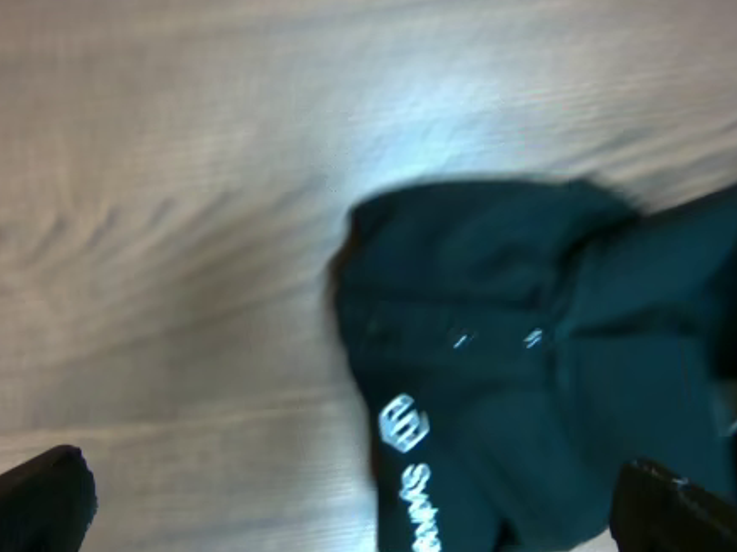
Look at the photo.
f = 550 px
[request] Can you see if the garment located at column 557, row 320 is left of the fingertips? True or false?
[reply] false
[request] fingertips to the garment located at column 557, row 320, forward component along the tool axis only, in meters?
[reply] 0.147 meters
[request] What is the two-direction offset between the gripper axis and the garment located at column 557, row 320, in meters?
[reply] 0.093 meters to the right and 0.054 meters down
